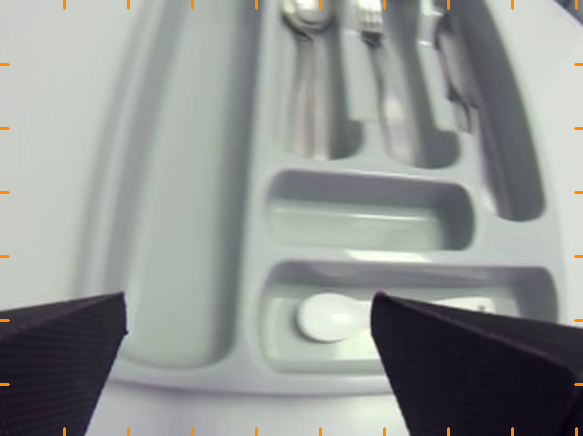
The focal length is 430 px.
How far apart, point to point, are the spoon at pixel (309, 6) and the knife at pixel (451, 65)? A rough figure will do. The estimated distance from the knife at pixel (451, 65) to the spoon at pixel (309, 6) is 13 centimetres.
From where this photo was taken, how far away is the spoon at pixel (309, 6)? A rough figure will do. The scene depth at the spoon at pixel (309, 6) is 33 centimetres.
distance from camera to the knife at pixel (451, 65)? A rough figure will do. The camera sees the knife at pixel (451, 65) at a depth of 34 centimetres.
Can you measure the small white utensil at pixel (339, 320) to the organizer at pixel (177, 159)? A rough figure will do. The distance from the small white utensil at pixel (339, 320) to the organizer at pixel (177, 159) is 15 centimetres.
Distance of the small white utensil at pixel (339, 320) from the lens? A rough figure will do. From the lens, the small white utensil at pixel (339, 320) is about 24 centimetres away.
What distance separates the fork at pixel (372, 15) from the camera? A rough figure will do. The fork at pixel (372, 15) lies at roughly 35 centimetres from the camera.
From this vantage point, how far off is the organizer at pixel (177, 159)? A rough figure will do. From the viewpoint of this photo, the organizer at pixel (177, 159) is 28 centimetres away.
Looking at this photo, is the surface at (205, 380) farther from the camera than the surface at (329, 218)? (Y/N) N
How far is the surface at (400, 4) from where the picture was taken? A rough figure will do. As far as I can tell, the surface at (400, 4) is 35 centimetres from the camera.
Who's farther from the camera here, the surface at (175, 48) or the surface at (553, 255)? Looking at the surface at (175, 48) and the surface at (553, 255), the one further back is the surface at (175, 48).
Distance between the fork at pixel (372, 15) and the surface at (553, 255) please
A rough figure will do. The direct distance between the fork at pixel (372, 15) and the surface at (553, 255) works out to 25 centimetres.
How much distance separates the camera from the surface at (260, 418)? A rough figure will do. The distance from the camera to the surface at (260, 418) comes out to 22 centimetres.
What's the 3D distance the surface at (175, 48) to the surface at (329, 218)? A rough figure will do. The vector from the surface at (175, 48) to the surface at (329, 218) has a length of 19 centimetres.
